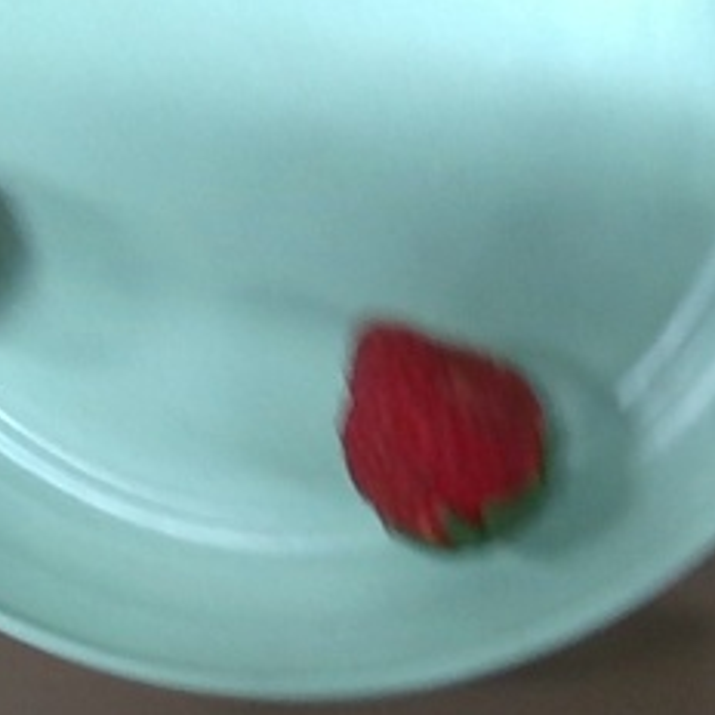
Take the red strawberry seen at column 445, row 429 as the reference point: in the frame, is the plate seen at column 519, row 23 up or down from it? up
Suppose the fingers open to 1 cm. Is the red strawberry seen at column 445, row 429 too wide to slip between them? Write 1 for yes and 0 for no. 1
